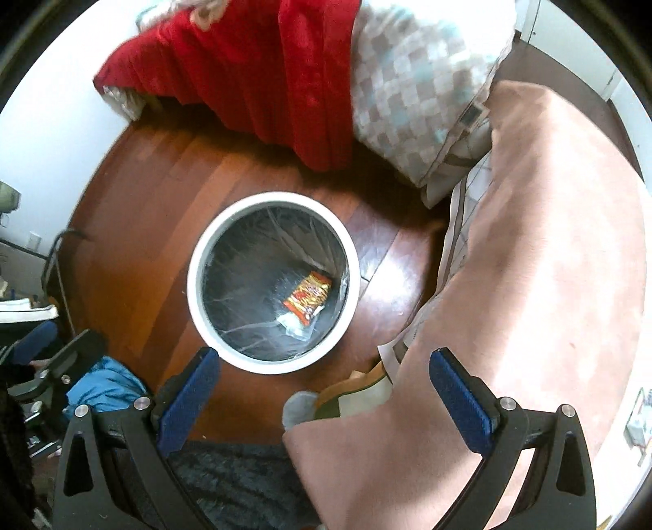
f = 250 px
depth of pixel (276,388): 22 in
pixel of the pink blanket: (530,265)
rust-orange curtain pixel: Not found
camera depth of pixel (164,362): 24 in
